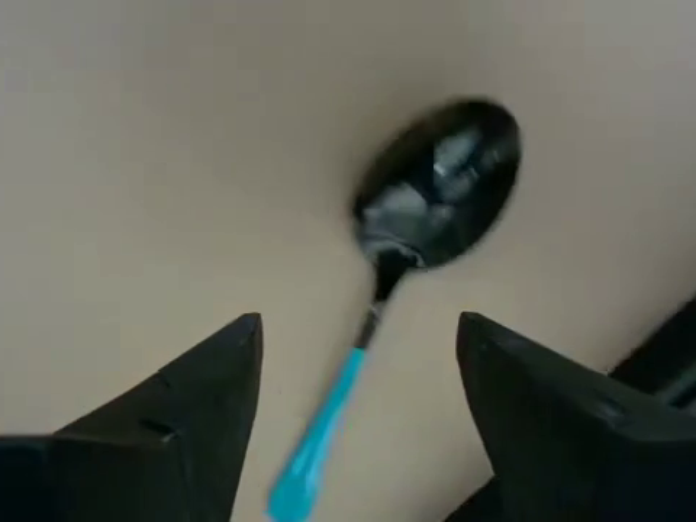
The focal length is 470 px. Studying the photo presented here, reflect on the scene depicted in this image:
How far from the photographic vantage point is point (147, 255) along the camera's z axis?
0.154 m

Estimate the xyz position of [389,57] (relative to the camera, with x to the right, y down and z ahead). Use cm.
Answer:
(1.1, -5.3, 12.3)

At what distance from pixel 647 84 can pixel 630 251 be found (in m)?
0.051

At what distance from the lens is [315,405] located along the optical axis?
0.608 feet

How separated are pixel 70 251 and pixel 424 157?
11.9 centimetres

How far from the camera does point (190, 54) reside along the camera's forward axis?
4.84 inches

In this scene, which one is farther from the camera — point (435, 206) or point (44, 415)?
point (44, 415)

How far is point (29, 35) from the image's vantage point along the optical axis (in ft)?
0.396

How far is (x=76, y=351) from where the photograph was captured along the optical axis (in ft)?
0.572

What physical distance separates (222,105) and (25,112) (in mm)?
58

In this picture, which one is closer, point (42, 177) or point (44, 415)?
point (42, 177)

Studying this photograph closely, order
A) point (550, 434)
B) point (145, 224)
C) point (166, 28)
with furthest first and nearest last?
point (145, 224) → point (166, 28) → point (550, 434)

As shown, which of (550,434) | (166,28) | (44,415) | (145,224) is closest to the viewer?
(550,434)

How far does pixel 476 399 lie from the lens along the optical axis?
0.097 metres

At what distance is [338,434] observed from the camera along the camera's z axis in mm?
193

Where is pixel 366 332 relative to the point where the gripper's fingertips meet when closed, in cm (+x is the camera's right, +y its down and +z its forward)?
(0.1, 0.7, 5.1)

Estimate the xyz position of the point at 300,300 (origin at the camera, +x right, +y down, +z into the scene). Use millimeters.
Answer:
(-16, 14, 161)

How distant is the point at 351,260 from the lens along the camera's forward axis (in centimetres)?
15.3

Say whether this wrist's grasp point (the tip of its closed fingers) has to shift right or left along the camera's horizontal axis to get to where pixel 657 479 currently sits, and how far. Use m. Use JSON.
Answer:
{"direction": "right", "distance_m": 0.028}

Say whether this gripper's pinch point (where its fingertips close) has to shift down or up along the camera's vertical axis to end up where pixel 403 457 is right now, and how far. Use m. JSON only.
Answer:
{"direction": "down", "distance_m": 0.064}

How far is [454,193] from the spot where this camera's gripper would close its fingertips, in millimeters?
44

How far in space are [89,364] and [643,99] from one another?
8.02 inches

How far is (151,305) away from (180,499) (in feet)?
0.377

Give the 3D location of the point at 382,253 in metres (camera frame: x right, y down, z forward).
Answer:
(0.010, -0.002, 0.141)

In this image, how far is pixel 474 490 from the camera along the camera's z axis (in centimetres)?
20.8

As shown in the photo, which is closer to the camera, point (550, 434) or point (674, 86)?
point (550, 434)

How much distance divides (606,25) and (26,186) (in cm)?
17.1
